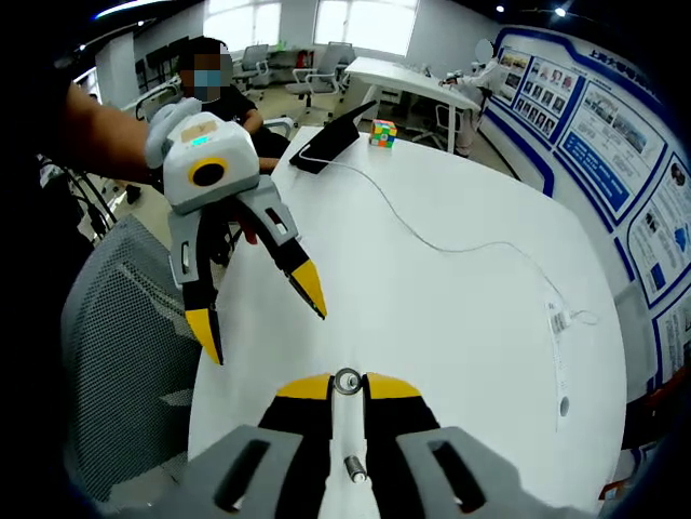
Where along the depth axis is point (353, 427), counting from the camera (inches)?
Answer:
8.0 inches
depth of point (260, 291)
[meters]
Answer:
0.275 meters
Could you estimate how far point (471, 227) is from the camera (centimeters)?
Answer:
39.7 centimeters
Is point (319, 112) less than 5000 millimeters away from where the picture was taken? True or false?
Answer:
true
